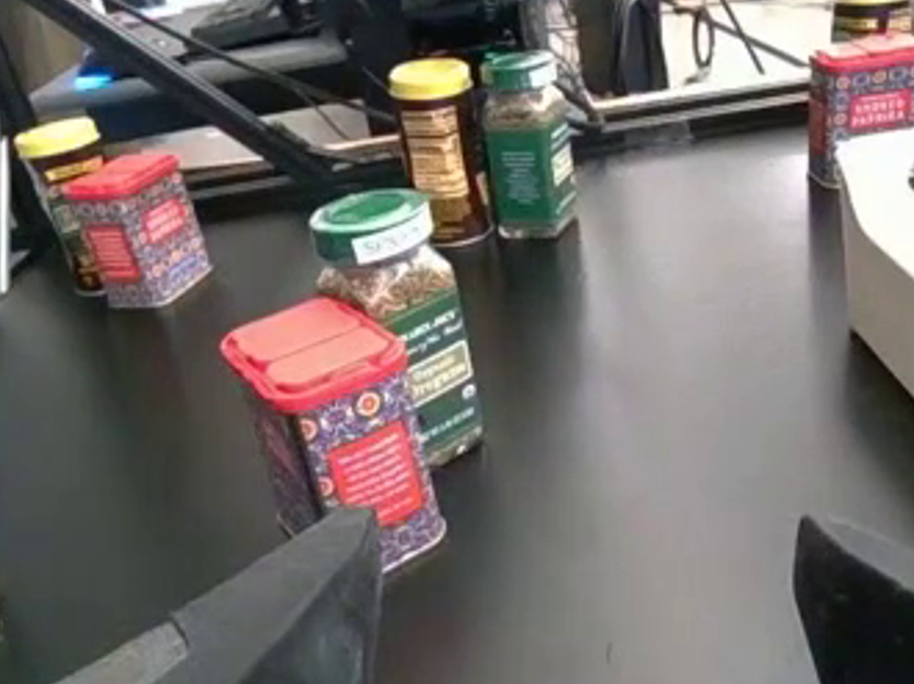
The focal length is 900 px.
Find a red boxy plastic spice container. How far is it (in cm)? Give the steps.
Pixel: (128, 206)
Endpoints: (113, 162), (160, 304)
Size in the image = sqrt((160 - 113)**2 + (304 - 162)**2) = 150 px
Real size ~ 9.3 cm
Depth = focal length * real size / size in the image = 900 * 9.3 / 150 = 55.8 cm
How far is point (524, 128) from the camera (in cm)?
54.7
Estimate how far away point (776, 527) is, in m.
0.31
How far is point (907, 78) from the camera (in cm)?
55.3
